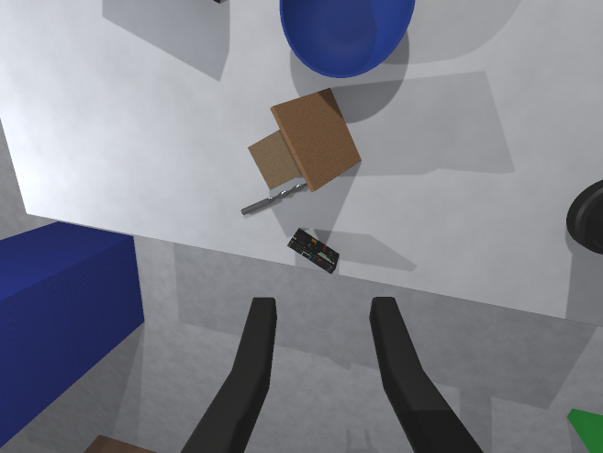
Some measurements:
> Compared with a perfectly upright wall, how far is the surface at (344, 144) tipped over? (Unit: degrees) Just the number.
30
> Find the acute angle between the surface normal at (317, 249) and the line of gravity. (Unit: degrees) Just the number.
90
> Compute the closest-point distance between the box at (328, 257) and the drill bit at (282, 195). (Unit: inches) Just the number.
1.9
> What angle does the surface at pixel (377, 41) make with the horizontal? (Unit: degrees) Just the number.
41
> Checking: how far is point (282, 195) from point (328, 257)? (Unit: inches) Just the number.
4.2
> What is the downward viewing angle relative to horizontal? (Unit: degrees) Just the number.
67
